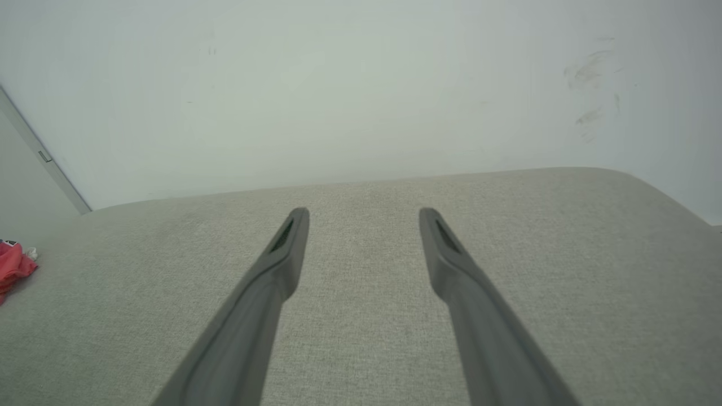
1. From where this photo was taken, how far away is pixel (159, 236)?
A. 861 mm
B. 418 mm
B
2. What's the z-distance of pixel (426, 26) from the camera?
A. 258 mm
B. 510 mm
B
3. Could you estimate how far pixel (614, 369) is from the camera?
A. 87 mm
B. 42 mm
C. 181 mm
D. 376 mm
C
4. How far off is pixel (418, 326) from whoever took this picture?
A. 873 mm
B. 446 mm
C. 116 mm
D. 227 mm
D
